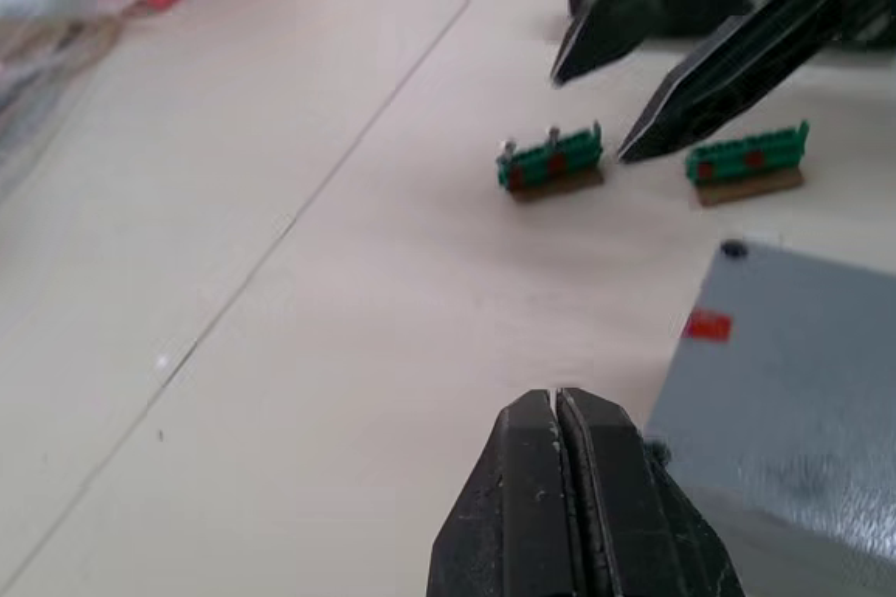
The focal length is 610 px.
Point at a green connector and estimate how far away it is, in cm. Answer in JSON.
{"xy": [768, 152], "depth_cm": 24.2}
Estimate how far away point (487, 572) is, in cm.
6.1
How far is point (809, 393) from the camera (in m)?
0.140
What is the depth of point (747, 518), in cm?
13.2
